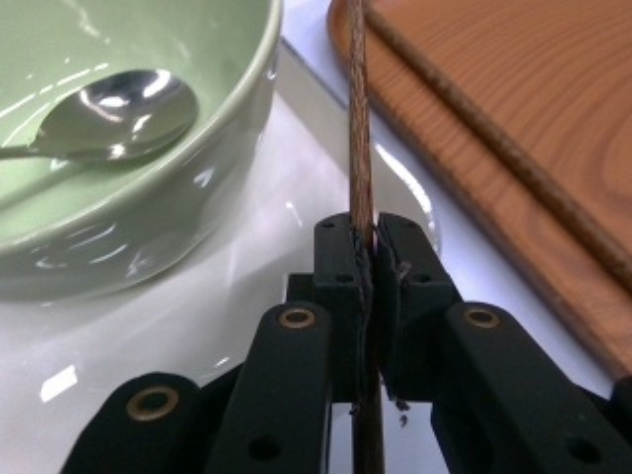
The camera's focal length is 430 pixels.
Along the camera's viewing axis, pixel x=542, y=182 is 6 inches out.
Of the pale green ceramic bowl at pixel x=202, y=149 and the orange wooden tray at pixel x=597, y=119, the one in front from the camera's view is the pale green ceramic bowl.
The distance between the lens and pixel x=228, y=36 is 5 inches.
